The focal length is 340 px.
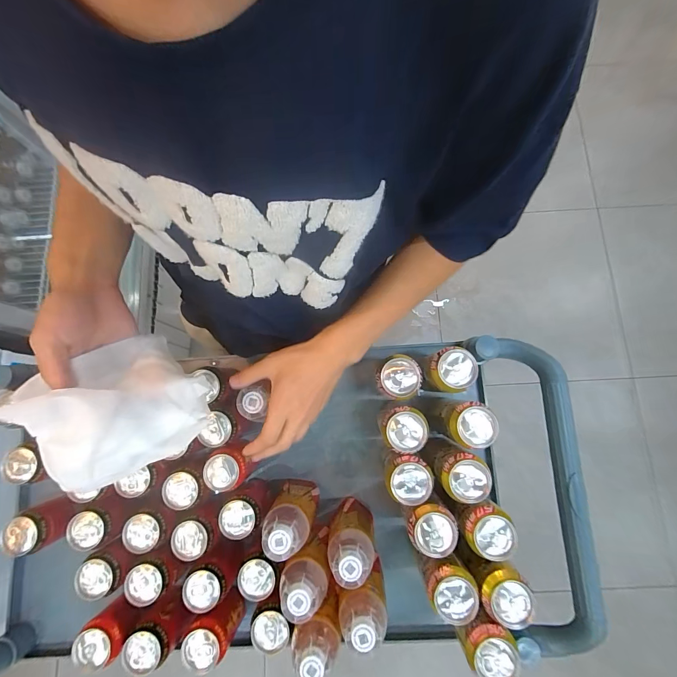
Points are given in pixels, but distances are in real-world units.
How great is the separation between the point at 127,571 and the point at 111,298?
1.356ft

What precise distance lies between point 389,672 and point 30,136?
2.190 metres

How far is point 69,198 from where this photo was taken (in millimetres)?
363

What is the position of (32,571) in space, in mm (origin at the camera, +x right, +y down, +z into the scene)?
(-545, 415, 610)

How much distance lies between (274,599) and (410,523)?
233 millimetres

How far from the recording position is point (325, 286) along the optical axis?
33.9 cm

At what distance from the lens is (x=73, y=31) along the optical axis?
0.587 ft

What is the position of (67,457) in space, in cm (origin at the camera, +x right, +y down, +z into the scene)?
(-24.0, 10.5, 30.2)

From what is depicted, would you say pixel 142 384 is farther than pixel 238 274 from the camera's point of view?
Yes

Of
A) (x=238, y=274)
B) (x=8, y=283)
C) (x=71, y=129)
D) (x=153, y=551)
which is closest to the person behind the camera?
(x=71, y=129)

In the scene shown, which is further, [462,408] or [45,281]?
[45,281]

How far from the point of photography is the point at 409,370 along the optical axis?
0.475 meters

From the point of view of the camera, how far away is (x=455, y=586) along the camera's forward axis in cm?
43.3

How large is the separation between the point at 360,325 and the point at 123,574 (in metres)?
0.508

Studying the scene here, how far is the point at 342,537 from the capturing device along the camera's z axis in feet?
1.513

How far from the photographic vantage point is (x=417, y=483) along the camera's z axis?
17.90 inches

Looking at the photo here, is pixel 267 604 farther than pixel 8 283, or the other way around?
pixel 8 283

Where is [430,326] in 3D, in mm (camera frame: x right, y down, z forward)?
(422, -54, 1579)

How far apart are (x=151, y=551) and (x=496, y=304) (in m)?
1.701

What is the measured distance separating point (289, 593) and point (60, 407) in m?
0.344

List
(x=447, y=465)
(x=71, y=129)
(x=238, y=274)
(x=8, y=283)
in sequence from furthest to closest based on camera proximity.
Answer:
(x=8, y=283), (x=447, y=465), (x=238, y=274), (x=71, y=129)

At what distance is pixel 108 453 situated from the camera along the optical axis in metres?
0.326

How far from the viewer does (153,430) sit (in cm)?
35.9
